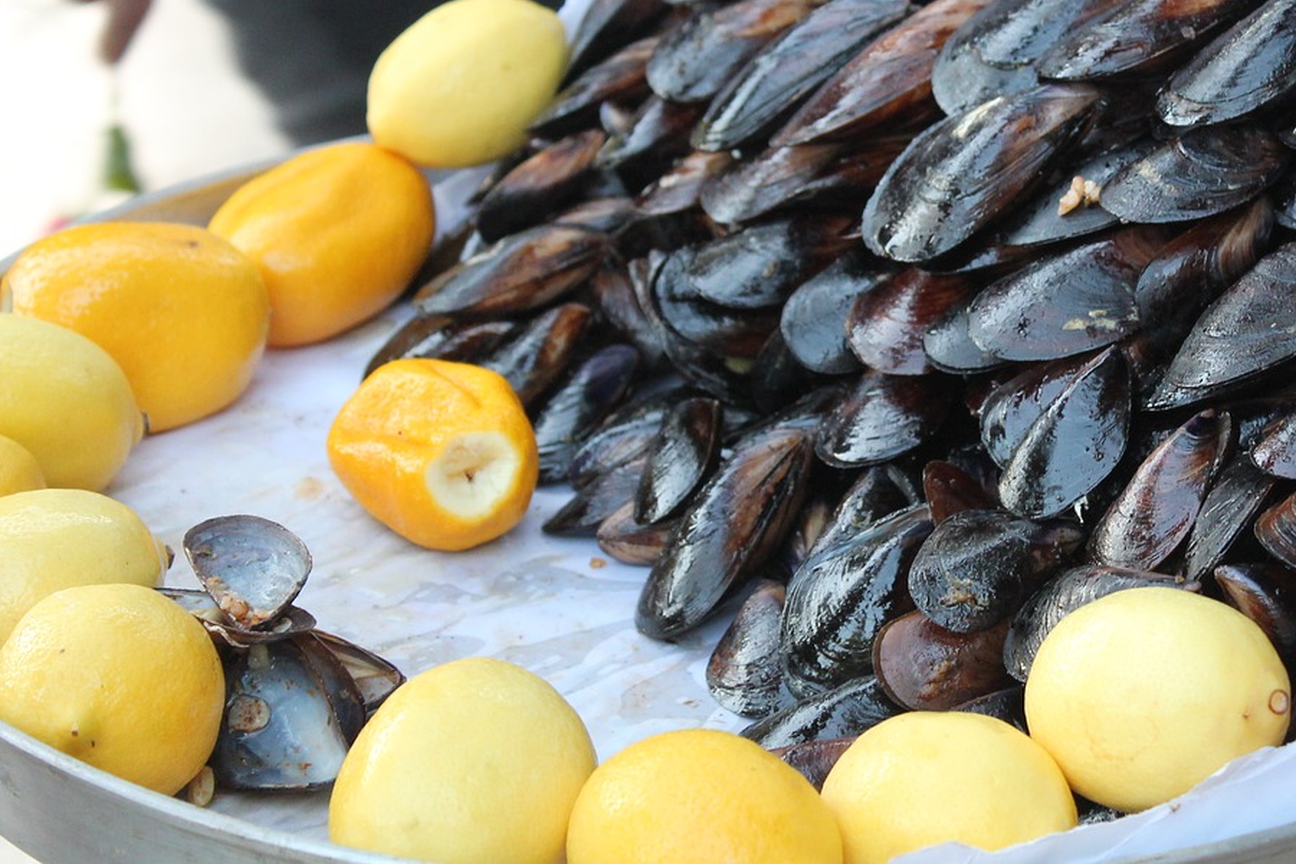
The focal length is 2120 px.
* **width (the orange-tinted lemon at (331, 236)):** 6 cm
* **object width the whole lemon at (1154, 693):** 6 cm
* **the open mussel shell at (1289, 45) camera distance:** 57 cm
